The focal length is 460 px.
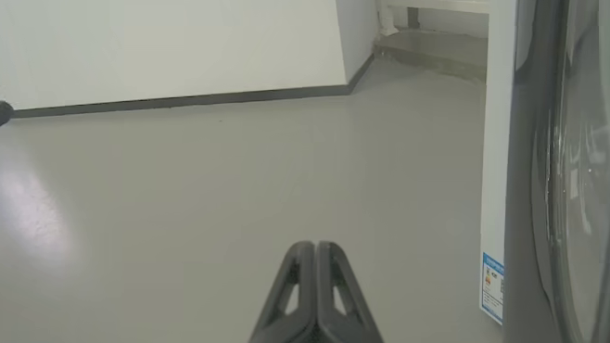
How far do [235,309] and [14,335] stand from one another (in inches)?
15.12

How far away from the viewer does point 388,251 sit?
0.849 metres

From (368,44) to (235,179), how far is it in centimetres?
90.7

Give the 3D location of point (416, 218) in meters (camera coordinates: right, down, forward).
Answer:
(0.227, 0.096, 0.938)

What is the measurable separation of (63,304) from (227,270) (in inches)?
11.78

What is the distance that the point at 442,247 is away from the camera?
33.13 inches

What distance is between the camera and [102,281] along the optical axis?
0.854 meters

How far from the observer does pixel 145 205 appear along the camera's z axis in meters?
1.126

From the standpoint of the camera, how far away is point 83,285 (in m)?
0.851

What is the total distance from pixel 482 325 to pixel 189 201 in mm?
724

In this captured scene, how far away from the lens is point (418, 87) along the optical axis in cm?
169.4

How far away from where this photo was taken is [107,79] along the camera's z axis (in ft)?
5.986

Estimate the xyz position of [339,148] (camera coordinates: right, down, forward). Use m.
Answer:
(0.094, -0.064, 1.290)

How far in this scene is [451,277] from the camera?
0.764 meters

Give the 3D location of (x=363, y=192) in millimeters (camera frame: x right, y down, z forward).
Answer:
(133, 49, 1062)

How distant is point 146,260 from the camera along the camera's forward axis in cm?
90.1
